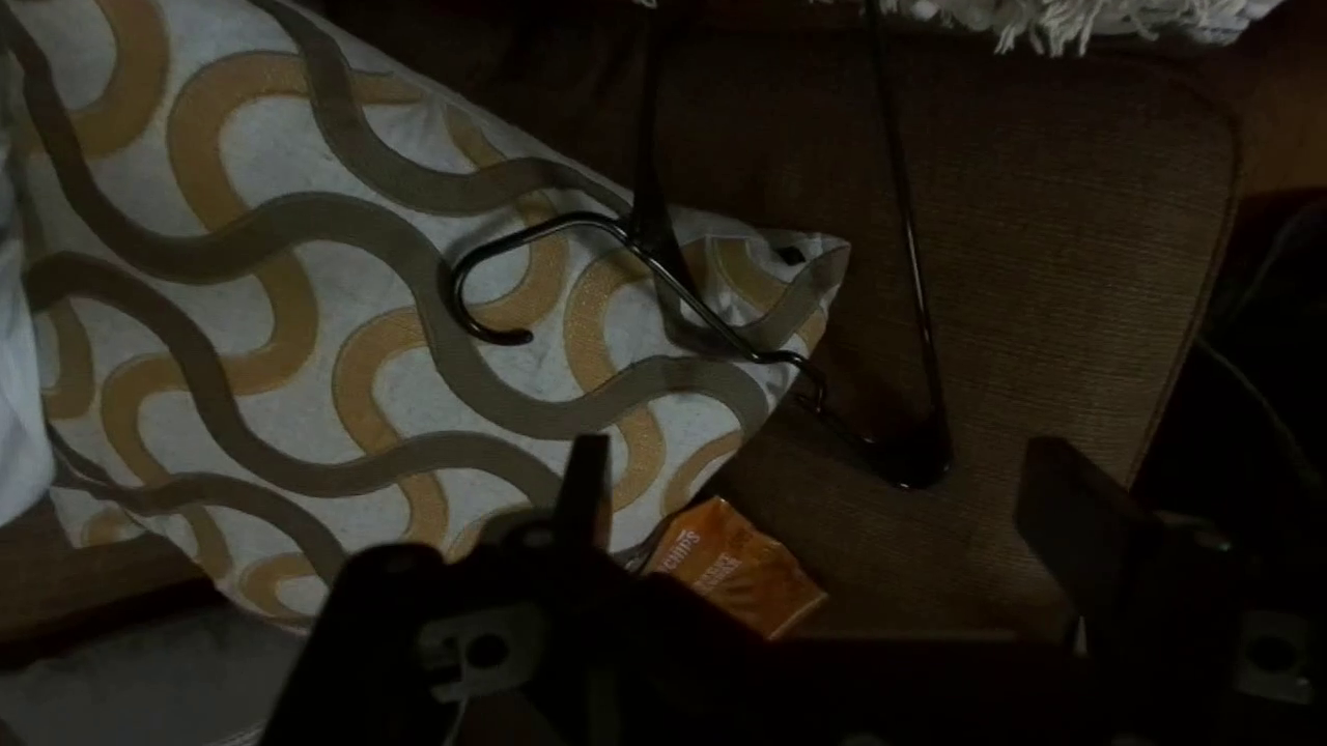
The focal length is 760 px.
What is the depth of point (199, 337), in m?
0.365
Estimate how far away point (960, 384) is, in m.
0.444
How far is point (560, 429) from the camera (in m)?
0.412
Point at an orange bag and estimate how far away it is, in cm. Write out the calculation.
Pixel: (734, 566)
Opposite edges: (668, 526), (815, 607)
Size in the image = √((815 − 668)² + (607 − 526)²) = 168 px
Real size ≈ 11.3 cm
Depth = focal length × real size / size in the image = 760 × 11.3 / 168 = 51.1 cm
